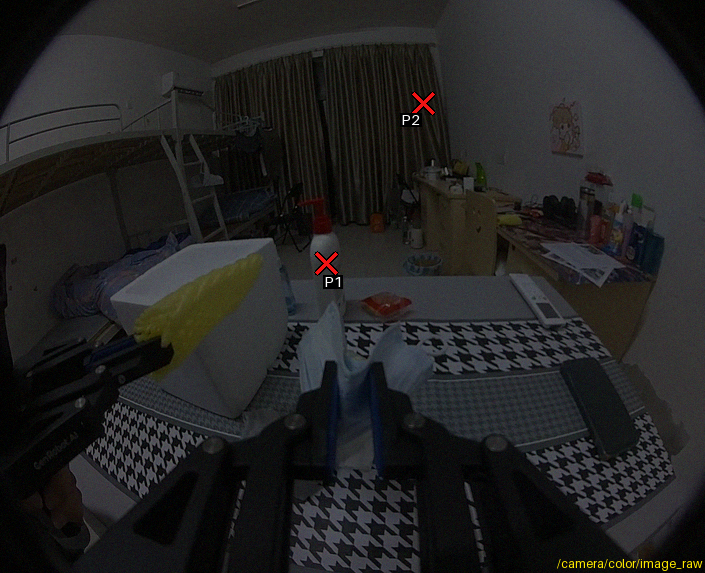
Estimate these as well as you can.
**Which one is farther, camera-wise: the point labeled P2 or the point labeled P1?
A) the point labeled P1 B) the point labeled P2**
B

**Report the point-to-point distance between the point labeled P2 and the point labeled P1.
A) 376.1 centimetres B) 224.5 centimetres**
A

